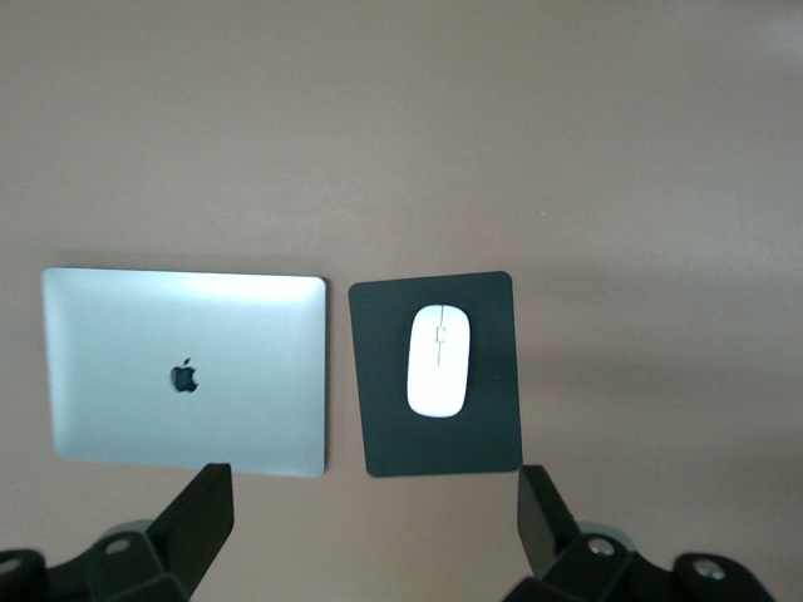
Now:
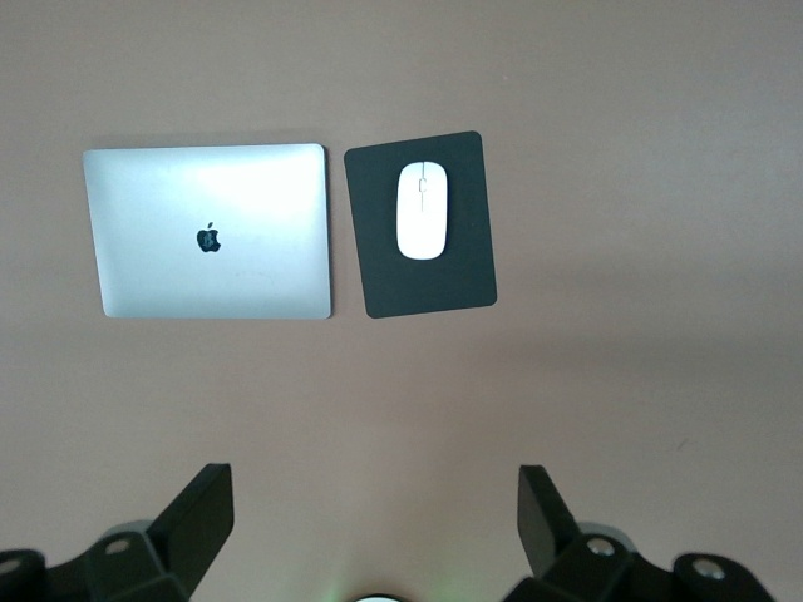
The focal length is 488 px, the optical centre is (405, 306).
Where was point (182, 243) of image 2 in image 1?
[153, 380]
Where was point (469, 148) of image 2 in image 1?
[497, 292]
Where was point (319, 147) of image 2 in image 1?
[319, 281]
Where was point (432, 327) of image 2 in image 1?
[443, 493]
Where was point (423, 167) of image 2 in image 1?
[442, 312]
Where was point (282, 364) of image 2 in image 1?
[263, 524]
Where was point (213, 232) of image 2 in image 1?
[190, 370]
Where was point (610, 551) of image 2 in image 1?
on the gripper
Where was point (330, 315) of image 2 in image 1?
[323, 472]
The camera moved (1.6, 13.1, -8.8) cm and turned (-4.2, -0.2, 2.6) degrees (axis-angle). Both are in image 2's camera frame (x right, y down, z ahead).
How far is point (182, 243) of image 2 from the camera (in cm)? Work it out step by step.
Same point in image 1: (153, 380)
Lens distortion: small
Without the rotation = (153, 380) rotated by (4.2, 0.2, -2.6) degrees = (160, 355)
Shift in y = 355 - 243 = 112 px
Pixels from centre = 355 - 306 = 49 px
Depth = (focal length * move down - pixels from centre * move ahead) / shift = (488 * 13.1 - 49 * (-8.8)) / 112 = (6392.8 - (-431.2)) / 112 = 6824 / 112 = 60.9 cm
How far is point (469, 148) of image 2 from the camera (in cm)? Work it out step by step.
Same point in image 1: (497, 292)
Lens distortion: small
Without the rotation = (497, 292) rotated by (4.2, 0.2, -2.6) degrees = (498, 252)
Shift in y = 252 - 148 = 104 px
Pixels from centre = 252 - 306 = -54 px
Depth = (focal length * move down - pixels from centre * move ahead) / shift = (488 * 13.1 - (-54) * (-8.8)) / 104 = (6392.8 - 475.2) / 104 = 5917.6 / 104 = 56.9 cm
